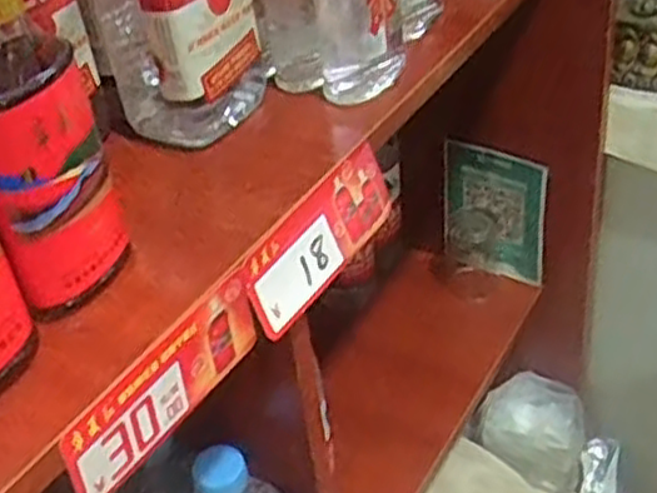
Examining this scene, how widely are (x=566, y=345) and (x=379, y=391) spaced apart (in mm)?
286

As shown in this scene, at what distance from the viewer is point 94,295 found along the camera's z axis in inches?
15.48

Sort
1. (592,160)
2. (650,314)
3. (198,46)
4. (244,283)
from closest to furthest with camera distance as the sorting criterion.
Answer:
(244,283)
(198,46)
(592,160)
(650,314)

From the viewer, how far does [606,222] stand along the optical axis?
84.4 centimetres

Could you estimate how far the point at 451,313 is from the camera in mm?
873

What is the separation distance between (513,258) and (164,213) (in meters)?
0.50

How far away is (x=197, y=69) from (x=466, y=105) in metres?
0.40

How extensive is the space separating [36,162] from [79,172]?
2.4cm

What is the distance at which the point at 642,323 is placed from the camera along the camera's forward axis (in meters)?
0.93

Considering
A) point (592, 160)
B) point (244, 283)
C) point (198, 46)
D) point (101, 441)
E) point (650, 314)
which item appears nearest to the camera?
point (101, 441)

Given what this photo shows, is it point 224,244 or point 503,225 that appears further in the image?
point 503,225

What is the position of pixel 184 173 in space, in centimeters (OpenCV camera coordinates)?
(-7.8, -4.0, 47.2)

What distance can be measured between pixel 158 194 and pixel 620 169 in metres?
0.48

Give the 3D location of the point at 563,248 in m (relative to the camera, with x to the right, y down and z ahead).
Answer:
(0.239, 0.002, 0.889)

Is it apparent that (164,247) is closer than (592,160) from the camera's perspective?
Yes

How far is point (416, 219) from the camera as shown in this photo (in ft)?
2.90

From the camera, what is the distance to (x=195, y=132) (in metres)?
0.49

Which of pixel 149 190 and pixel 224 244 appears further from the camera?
pixel 149 190

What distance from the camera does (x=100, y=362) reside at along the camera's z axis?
1.174 feet

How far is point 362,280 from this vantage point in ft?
2.83

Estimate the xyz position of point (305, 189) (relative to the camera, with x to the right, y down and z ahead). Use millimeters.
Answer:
(-12, -29, 444)

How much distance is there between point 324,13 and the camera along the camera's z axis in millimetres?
487

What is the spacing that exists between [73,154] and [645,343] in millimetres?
746
